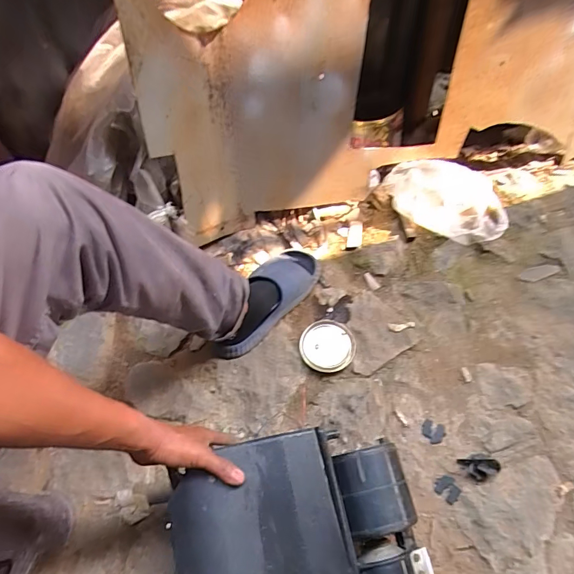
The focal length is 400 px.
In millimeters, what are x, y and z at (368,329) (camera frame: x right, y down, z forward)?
(163, 86, 797)

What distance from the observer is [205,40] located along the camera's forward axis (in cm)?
63.4

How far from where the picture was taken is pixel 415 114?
106.4 centimetres

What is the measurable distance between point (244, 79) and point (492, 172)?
26.10 inches

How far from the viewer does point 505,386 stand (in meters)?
0.74

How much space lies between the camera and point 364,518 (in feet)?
1.69

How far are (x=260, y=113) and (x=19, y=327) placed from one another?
0.61m

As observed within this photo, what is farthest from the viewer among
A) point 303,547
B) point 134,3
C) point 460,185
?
point 460,185

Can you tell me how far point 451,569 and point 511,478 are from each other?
0.17m

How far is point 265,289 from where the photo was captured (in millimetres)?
784

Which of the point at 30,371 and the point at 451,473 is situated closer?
the point at 30,371

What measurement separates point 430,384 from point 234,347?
37.8cm

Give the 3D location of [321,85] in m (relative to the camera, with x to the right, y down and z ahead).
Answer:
(0.065, -0.384, 0.760)

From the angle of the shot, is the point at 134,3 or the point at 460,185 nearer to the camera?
the point at 134,3

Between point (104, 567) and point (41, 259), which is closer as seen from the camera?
point (41, 259)

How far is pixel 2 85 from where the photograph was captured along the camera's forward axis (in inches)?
27.88

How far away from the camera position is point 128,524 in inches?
25.27

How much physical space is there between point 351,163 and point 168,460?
720mm

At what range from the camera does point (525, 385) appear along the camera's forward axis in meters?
0.74

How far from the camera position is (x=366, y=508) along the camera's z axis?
0.52 metres

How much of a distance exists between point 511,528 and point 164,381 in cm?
63.1

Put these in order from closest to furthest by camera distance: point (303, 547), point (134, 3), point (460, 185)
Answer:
point (303, 547)
point (134, 3)
point (460, 185)

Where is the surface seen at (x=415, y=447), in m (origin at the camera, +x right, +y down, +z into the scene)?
(0.226, 0.282, 0.698)
